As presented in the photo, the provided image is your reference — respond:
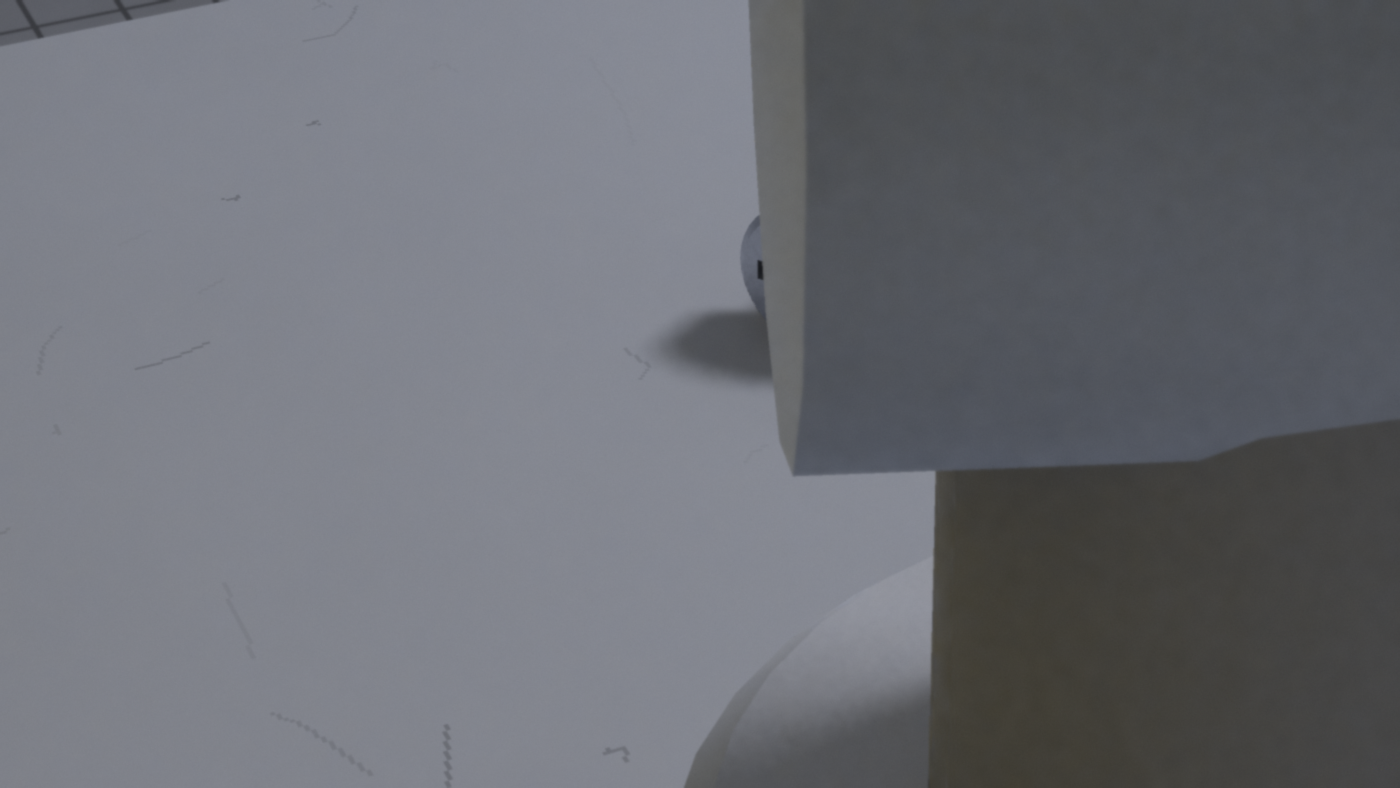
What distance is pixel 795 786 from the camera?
0.302 meters

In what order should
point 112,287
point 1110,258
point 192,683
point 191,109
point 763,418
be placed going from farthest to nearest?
1. point 191,109
2. point 112,287
3. point 763,418
4. point 192,683
5. point 1110,258

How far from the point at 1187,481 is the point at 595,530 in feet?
0.557

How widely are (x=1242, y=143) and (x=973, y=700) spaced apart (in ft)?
0.266

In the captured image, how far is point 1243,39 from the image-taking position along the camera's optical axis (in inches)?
7.87

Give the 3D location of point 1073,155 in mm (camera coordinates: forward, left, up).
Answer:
(202, -24, 15)

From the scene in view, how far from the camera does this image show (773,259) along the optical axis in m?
0.254

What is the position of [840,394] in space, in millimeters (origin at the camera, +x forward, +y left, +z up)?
(218, -10, 0)

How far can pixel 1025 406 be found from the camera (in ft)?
0.729

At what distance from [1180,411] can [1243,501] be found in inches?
0.55

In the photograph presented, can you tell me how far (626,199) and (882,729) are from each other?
0.578ft

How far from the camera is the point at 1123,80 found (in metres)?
0.200

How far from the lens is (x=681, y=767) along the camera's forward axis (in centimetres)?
35.9

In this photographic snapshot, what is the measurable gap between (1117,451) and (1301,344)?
0.022 m

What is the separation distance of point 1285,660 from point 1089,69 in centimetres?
6.2

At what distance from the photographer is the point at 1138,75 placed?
0.657ft

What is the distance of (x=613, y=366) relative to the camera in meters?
0.432

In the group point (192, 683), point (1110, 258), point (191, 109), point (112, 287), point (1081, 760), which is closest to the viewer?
point (1110, 258)

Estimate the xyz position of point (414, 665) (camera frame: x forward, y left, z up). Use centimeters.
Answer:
(37.6, 3.4, -3.3)

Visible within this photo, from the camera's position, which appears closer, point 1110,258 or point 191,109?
point 1110,258

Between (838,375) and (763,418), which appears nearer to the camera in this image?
(838,375)

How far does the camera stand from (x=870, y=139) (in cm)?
20.1

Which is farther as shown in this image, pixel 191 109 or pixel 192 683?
pixel 191 109
